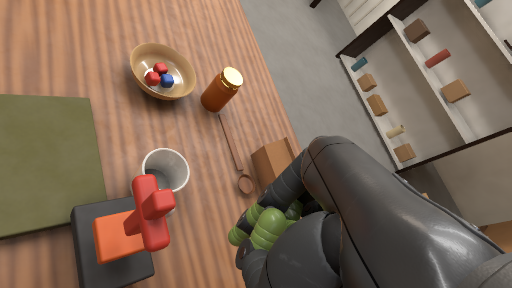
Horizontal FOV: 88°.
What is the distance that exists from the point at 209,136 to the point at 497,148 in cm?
425.4

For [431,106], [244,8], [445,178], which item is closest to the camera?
[244,8]

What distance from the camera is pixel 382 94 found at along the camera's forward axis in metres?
3.560

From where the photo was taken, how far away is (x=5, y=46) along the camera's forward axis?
527 mm

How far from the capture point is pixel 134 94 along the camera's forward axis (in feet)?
2.124

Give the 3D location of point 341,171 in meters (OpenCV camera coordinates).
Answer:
(0.034, 0.011, 0.106)

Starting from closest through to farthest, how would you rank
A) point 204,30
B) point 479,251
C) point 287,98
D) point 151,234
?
point 479,251
point 151,234
point 204,30
point 287,98

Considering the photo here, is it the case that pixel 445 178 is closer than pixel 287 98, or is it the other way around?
pixel 287 98

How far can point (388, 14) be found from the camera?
3.092 meters

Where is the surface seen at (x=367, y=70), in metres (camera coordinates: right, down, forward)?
(1.543, -1.017, 3.692)

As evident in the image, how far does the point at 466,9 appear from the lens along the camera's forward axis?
2849 millimetres

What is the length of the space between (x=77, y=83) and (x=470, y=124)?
3.557 meters

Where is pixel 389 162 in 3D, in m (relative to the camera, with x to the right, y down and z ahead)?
(1.587, 0.220, 3.171)

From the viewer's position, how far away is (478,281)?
0.191 feet

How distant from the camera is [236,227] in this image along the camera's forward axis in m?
0.177

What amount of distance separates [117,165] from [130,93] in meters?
0.190

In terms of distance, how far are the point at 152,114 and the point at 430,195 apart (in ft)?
12.548

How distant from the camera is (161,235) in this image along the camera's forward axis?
0.282m

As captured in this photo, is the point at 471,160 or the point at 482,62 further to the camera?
the point at 471,160

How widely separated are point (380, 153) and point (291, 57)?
1.525m

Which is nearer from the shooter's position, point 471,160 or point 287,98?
point 287,98

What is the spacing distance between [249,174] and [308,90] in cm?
222.7

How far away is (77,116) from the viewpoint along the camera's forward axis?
52.4cm
